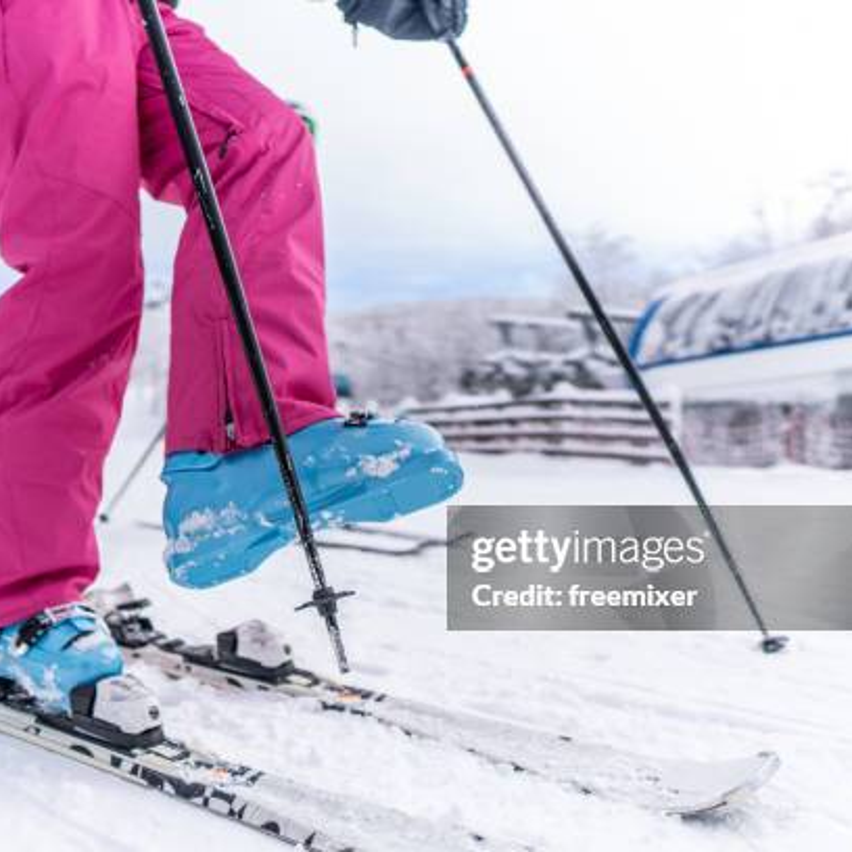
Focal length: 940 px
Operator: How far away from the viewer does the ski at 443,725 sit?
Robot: Its depth is about 94.8 centimeters.
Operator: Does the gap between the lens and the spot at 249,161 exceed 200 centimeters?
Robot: nope
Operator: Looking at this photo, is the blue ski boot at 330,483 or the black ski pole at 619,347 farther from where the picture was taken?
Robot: I'd go with the black ski pole.
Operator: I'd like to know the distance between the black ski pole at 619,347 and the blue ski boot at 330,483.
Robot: The distance is about 53.8 centimeters.
